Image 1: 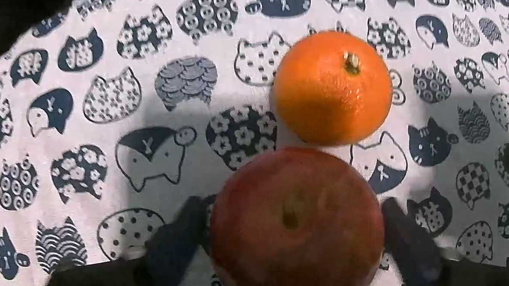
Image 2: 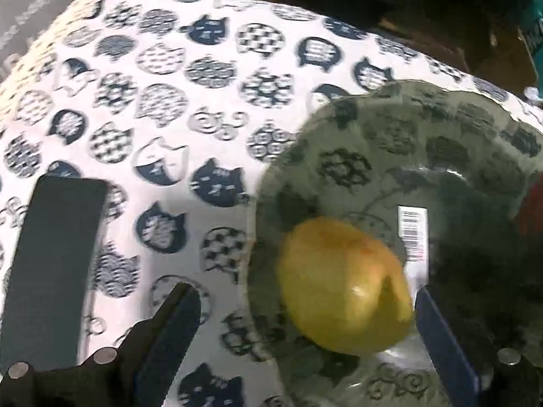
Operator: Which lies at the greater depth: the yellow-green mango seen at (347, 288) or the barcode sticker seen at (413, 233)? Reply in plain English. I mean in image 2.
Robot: Comparing the barcode sticker seen at (413, 233) and the yellow-green mango seen at (347, 288), the more distant object is the barcode sticker.
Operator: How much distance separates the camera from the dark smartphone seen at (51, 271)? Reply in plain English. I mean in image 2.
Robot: Along the camera's viewing axis, the dark smartphone seen at (51, 271) is 17.7 centimetres out.
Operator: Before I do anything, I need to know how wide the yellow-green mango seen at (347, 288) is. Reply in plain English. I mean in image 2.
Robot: From the image, the width of the yellow-green mango seen at (347, 288) is estimated at 6.3 centimetres.
